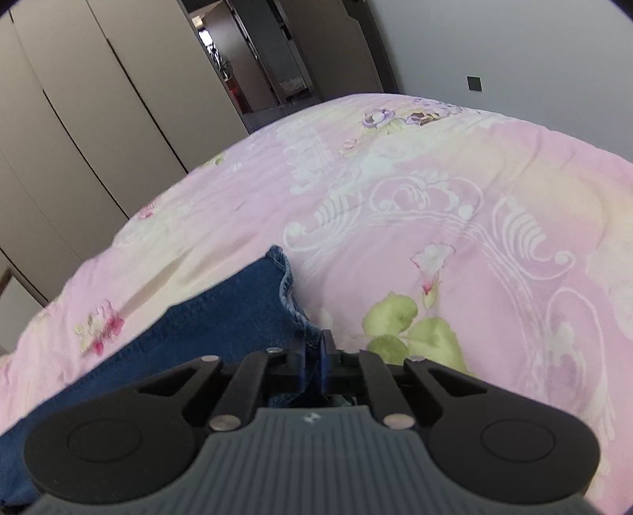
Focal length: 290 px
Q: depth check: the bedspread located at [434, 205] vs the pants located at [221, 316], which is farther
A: The bedspread.
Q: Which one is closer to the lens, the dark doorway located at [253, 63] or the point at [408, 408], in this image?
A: The point at [408, 408].
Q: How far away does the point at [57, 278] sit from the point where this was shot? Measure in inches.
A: 51.4 inches.
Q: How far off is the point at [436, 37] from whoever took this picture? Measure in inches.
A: 47.2 inches.
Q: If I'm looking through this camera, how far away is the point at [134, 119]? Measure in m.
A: 1.169 metres.
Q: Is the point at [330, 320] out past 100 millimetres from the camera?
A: Yes.
